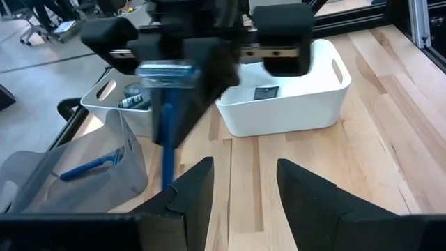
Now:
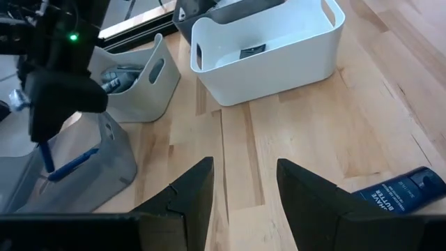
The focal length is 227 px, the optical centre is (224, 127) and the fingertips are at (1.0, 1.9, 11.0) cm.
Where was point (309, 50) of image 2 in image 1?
[318, 102]
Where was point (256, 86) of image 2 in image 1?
[267, 123]
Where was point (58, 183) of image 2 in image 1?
[69, 183]
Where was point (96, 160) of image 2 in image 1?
[109, 167]
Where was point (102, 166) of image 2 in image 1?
[114, 173]
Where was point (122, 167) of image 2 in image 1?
[134, 177]
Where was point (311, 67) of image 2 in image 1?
[317, 115]
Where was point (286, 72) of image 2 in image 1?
[295, 116]
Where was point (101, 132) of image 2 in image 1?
[118, 141]
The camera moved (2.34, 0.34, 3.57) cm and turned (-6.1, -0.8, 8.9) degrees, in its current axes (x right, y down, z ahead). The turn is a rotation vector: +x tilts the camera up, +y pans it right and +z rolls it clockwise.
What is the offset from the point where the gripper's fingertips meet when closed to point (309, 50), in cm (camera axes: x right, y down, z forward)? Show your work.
Same point in image 1: (318, 102)
Lens distortion: small
Without the rotation = (318, 102) rotated by (6.1, 0.8, -8.9) degrees = (317, 62)
Parallax in y = 62 − 50 = 12 px
Pixels from centre = 62 − 127 = -65 px
Depth = (focal length × move down − pixels from centre × move ahead) ÷ parallax = (227 × 0.34 − (-65) × 3.57) ÷ 12 = (77.18 − (-232.05)) ÷ 12 = 309.23 ÷ 12 = 25.8 cm
Right of the camera = (x − centre x) × depth ÷ focal length = (309 − 224) × 25.8 ÷ 227 = 9.7 cm
Down from the camera = (y − centre y) × depth ÷ focal length = (50 − 127) × 25.8 ÷ 227 = -8.8 cm
From the fingertips = (right, down, depth) − fingertips = (9.7, -8.8, 25.8) − (1.0, 1.9, 11.0) = (8.7, -10.7, 14.8) cm
If I closed now, would that point be between the fingertips? no
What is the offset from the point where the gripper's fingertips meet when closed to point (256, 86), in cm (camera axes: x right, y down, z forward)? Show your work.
Same point in image 1: (267, 123)
Lens distortion: small
Without the rotation = (267, 123) rotated by (6.1, 0.8, -8.9) degrees = (268, 92)
Parallax in x = 268 − 256 = 12 px
Pixels from centre = 268 − 224 = 44 px
Depth = (focal length × move right − pixels from centre × move ahead) ÷ parallax = (227 × 2.34 − 44 × 3.57) ÷ 12 = (531.18 − 157.08) ÷ 12 = 374.1 ÷ 12 = 31.2 cm
Right of the camera = (x − centre x) × depth ÷ focal length = (256 − 224) × 31.2 ÷ 227 = 4.4 cm
Down from the camera = (y − centre y) × depth ÷ focal length = (86 − 127) × 31.2 ÷ 227 = -5.6 cm
From the fingertips = (right, down, depth) − fingertips = (4.4, -5.6, 31.2) − (1.0, 1.9, 11.0) = (3.4, -7.5, 20.2) cm
If I closed now, would that point be between the fingertips? no
